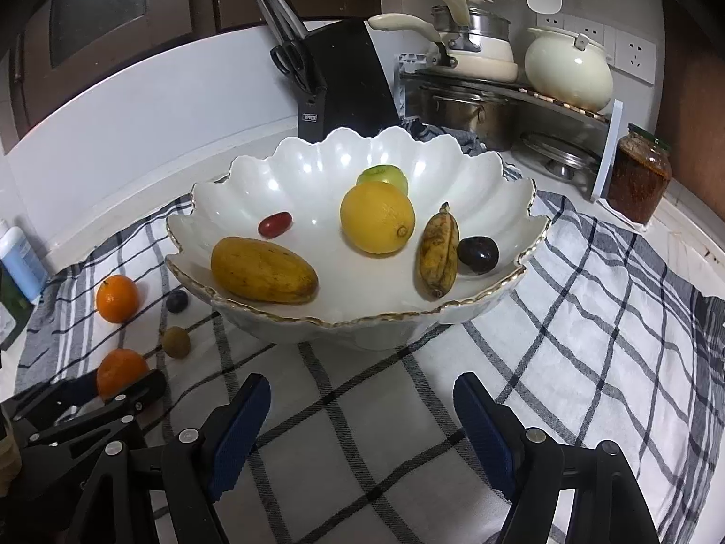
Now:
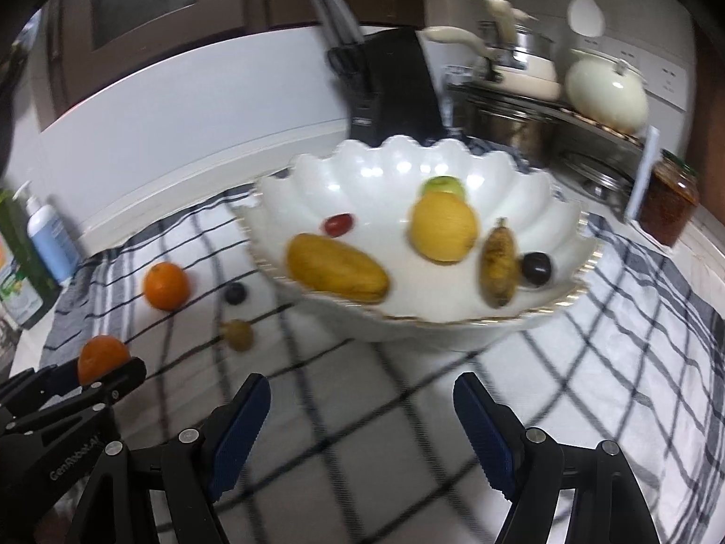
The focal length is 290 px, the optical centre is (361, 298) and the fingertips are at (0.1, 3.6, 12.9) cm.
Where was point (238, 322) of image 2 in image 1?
[176, 330]
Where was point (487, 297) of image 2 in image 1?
[421, 289]
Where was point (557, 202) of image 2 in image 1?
[507, 183]
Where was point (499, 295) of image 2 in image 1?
[434, 286]
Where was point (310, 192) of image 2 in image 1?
[250, 193]
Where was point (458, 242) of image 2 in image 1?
[391, 232]
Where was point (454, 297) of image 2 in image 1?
[388, 291]
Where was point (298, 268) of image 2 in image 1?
[222, 273]
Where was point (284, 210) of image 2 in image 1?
[221, 214]
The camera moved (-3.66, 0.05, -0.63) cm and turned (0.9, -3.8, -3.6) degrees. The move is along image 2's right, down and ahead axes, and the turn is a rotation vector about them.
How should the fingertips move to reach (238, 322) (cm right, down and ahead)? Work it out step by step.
In image 1: (176, 330)
Lens distortion: too large to triangulate
Depth ≈ 18.9 cm
Right of the camera ≈ -8.6 cm
Down from the camera ≈ 1.7 cm
From the fingertips = (right, down, depth) - fingertips = (-8.6, 1.7, 18.9) - (0.1, 3.6, 12.9) = (-8.7, -1.9, 6.0) cm
Would the fingertips close on that exact spot? no
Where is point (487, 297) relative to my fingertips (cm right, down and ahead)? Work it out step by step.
In image 1: (421, 289)
Lens distortion: too large to triangulate
Depth ≈ 19.8 cm
Right of the camera ≈ 9.2 cm
Down from the camera ≈ 0.0 cm
From the fingertips = (right, down, depth) - fingertips = (9.2, 0.0, 19.8) - (0.1, 3.6, 12.9) = (9.1, -3.6, 6.9) cm
Would the fingertips close on that exact spot? no
